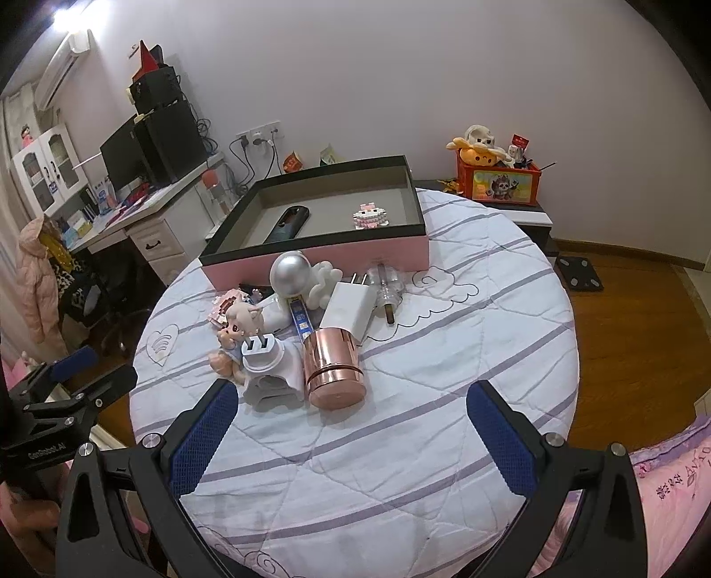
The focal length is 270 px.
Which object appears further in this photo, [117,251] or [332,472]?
[117,251]

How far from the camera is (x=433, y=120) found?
939mm

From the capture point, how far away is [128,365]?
13.2 centimetres

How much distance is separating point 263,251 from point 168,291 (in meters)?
0.222

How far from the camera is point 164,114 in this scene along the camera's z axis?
770 mm

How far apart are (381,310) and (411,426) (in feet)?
0.398

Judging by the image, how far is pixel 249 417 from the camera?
0.216 m

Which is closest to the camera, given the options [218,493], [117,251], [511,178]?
[218,493]

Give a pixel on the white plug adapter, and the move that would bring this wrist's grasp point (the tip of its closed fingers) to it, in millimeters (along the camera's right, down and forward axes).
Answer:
[262, 356], offset (-69, 3, 74)

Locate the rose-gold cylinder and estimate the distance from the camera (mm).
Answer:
(334,371), 195 mm

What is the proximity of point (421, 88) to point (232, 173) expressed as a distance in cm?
102.2

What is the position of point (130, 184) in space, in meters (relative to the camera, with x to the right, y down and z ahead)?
(-1.466, -0.804, 1.250)

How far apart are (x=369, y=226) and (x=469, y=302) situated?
0.518ft

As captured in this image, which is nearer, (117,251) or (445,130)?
(445,130)

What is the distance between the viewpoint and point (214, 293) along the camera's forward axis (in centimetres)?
34.7

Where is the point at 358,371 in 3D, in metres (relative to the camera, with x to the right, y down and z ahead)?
(0.006, 0.050, 0.200)

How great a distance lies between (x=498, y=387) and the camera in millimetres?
189

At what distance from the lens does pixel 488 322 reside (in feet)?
0.767

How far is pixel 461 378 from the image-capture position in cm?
20.4
